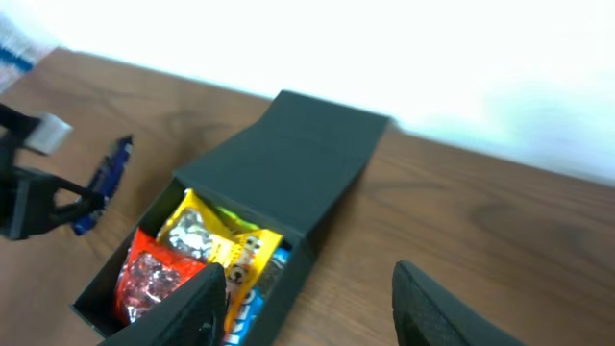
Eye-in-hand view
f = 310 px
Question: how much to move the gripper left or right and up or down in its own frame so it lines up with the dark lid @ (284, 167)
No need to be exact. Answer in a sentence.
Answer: The sideways and vertical offset from the gripper's axis to the dark lid @ (284, 167) is 1in to the left and 4in down.

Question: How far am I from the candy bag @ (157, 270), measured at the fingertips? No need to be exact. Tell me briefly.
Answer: 12in in a straight line.

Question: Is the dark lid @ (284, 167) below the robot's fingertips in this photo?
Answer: No.

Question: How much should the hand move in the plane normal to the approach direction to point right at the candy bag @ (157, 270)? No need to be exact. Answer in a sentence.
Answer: The gripper should go 6in to the left and 7in down.

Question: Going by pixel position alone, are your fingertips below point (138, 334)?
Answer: No.

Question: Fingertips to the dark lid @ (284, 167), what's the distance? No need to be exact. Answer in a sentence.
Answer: The gap is 13in.

